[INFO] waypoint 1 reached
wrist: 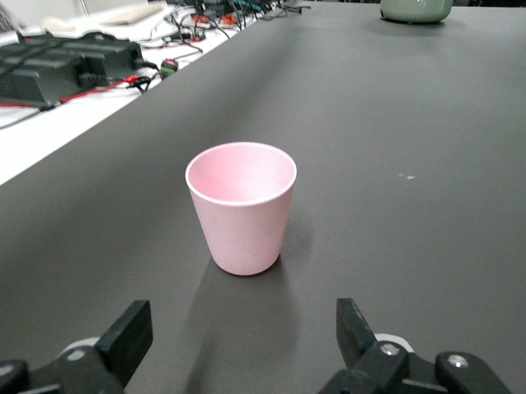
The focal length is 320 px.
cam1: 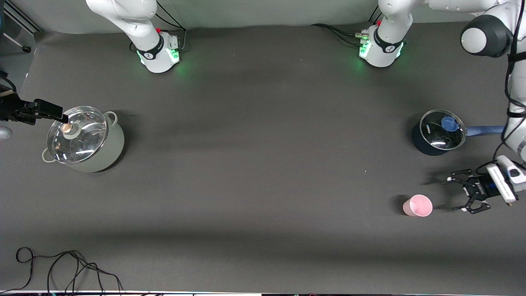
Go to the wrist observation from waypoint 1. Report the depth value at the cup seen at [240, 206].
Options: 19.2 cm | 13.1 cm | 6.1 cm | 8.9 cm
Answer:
19.2 cm
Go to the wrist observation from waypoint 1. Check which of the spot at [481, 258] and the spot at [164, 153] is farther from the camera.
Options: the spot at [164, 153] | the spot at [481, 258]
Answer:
the spot at [164, 153]
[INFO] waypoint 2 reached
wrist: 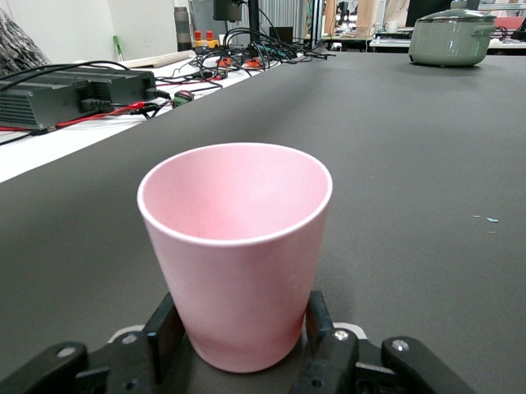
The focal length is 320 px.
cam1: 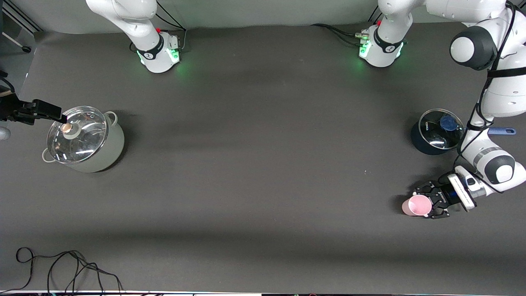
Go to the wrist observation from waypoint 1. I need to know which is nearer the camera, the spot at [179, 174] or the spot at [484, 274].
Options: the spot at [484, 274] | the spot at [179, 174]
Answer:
the spot at [484, 274]
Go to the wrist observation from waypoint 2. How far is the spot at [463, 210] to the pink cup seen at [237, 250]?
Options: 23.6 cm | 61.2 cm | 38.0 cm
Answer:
23.6 cm
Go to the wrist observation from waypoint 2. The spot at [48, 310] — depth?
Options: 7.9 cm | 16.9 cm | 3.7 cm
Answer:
16.9 cm
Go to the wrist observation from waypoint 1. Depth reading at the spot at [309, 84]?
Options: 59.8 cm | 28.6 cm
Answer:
59.8 cm
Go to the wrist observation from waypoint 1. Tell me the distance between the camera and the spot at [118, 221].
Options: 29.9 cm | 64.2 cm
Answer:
29.9 cm
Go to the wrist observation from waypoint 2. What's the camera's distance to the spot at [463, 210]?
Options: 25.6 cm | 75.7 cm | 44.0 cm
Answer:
25.6 cm
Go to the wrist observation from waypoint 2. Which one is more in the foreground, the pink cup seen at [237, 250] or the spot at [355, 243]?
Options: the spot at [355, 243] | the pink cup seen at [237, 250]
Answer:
the pink cup seen at [237, 250]
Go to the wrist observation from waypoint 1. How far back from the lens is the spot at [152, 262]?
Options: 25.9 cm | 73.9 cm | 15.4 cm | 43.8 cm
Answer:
25.9 cm
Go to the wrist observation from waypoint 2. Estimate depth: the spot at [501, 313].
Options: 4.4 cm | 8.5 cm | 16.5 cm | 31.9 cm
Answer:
16.5 cm
